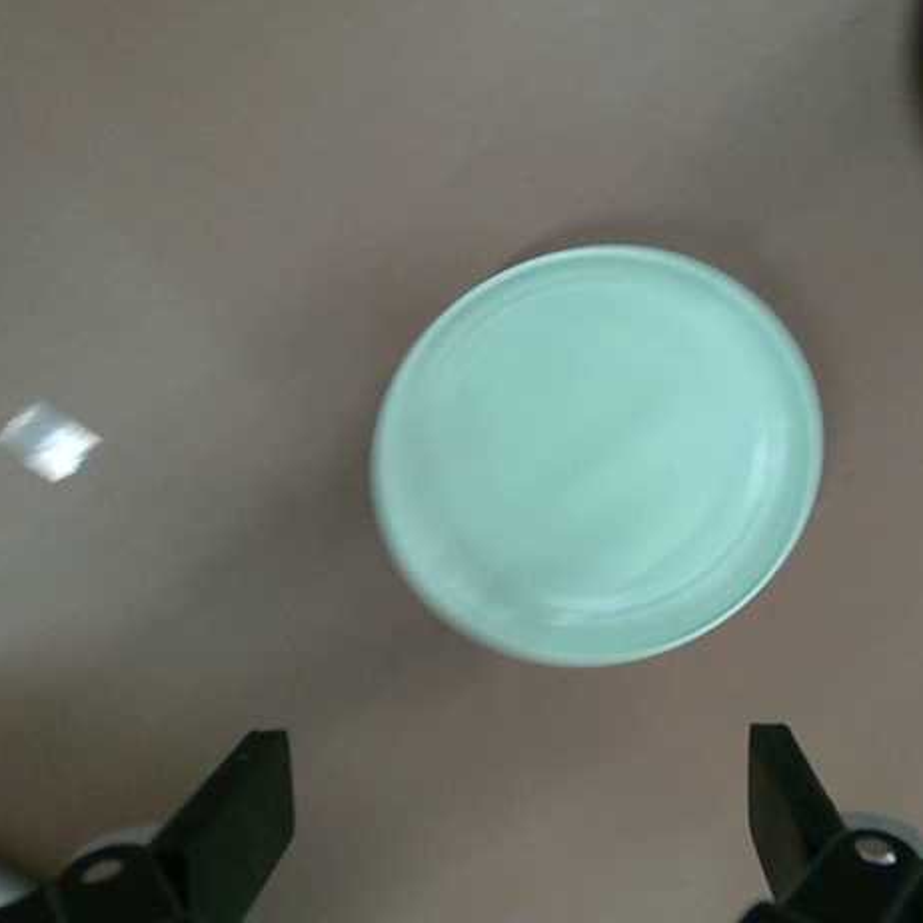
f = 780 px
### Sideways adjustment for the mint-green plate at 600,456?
right by 0.022 metres

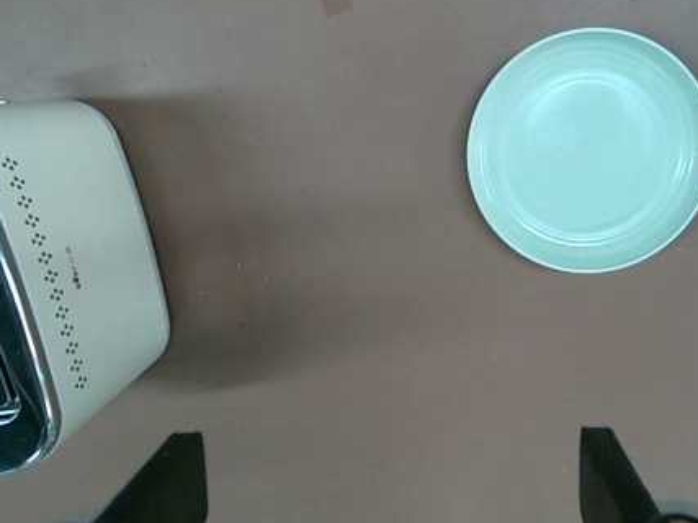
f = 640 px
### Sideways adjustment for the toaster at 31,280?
left by 0.255 metres

